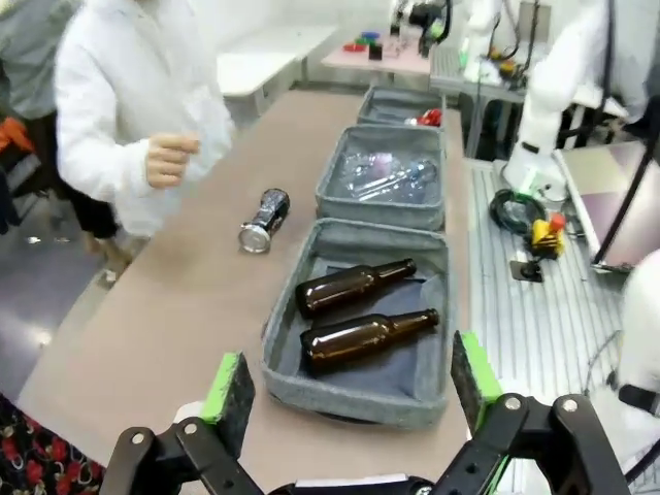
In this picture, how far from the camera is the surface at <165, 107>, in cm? about 73 cm
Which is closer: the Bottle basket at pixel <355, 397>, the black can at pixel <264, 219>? the Bottle basket
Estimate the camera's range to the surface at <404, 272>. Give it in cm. about 57 cm
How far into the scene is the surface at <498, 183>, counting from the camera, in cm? about 105 cm
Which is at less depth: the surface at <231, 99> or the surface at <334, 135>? the surface at <334, 135>
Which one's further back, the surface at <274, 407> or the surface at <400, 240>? the surface at <400, 240>
